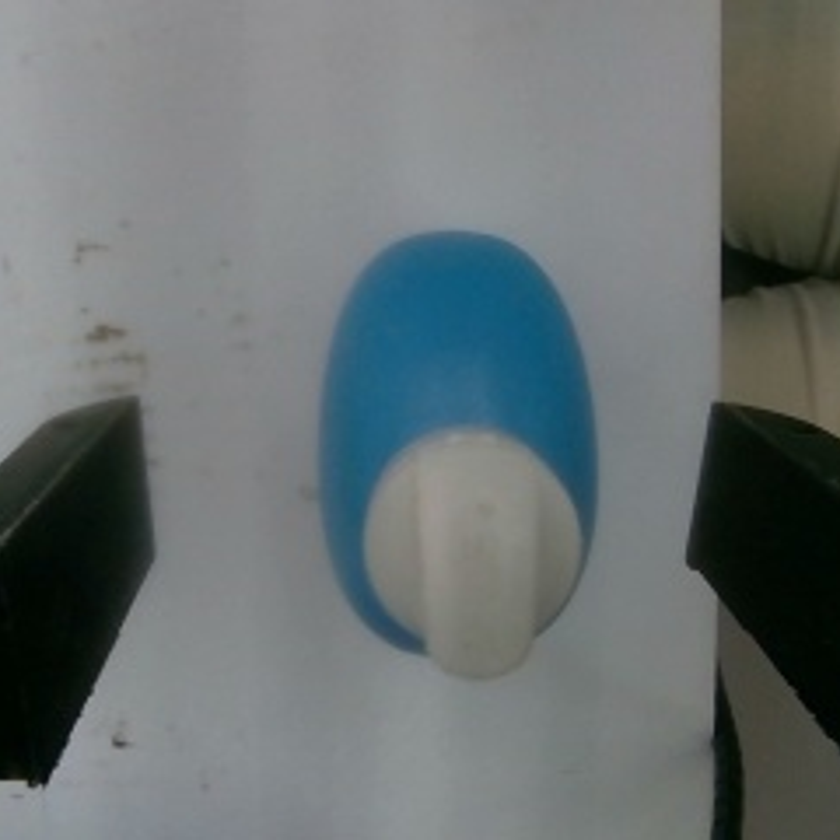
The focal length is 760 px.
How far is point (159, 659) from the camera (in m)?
0.325
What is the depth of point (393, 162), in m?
0.282
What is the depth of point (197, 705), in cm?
32.8
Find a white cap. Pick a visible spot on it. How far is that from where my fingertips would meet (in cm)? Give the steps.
Where the fingertips would meet: at (412, 471), depth ≈ 11.4 cm
White cap: at (474, 519), depth ≈ 10.7 cm
Forward = object depth - fingertip depth = 10.7 - 11.4 = -0.7 cm
Right of the fingertips ≈ 0.8 cm
Down from the fingertips ≈ 0.6 cm
Total distance = √(forward² + right² + down²) = √((-0.7)² + 0.8² + 0.6²) = 1.2 cm
